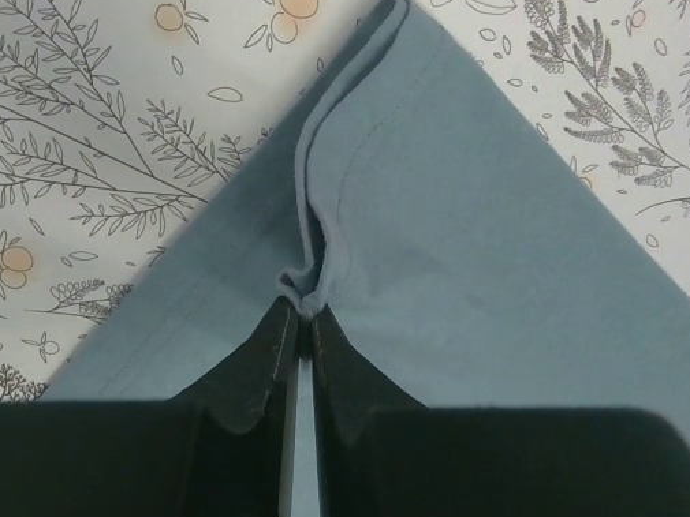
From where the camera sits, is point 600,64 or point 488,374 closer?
point 600,64

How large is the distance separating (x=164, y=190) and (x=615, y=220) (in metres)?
0.188

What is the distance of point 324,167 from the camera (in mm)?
186

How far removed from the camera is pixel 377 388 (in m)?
0.086

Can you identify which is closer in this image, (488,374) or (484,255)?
(484,255)

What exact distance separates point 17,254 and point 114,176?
4.4 centimetres

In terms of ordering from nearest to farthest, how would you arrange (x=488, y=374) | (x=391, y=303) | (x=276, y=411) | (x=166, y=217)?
(x=276, y=411) < (x=166, y=217) < (x=391, y=303) < (x=488, y=374)

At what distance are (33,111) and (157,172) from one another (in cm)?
4.3

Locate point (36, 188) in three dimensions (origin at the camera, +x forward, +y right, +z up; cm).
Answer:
(17.1, -10.3, 2.3)

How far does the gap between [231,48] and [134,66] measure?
1.25 inches

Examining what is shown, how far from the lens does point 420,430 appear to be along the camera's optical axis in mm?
34

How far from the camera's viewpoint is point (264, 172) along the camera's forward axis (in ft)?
0.620

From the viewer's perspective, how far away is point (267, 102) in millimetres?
182

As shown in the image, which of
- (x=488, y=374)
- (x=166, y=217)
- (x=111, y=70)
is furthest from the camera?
(x=488, y=374)

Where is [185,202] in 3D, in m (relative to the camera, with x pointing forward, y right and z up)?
(0.187, -0.057, 0.020)

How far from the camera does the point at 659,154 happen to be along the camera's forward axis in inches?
9.21

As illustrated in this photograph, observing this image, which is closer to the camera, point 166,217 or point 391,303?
point 166,217

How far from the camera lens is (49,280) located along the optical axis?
18.4 centimetres

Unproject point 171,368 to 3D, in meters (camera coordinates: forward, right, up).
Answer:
(0.207, -0.068, -0.043)

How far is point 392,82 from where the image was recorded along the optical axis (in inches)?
7.32

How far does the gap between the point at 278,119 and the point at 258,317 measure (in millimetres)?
75

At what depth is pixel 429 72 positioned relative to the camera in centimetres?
18.8

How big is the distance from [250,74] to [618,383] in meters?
0.226
